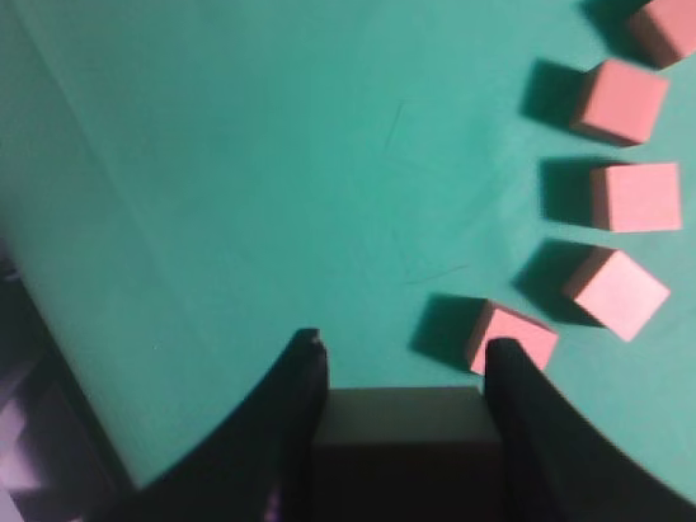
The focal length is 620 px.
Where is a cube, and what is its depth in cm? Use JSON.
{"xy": [611, 286], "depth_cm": 27.5}
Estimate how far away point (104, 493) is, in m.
0.30
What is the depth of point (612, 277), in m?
0.28
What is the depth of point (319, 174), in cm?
30.7
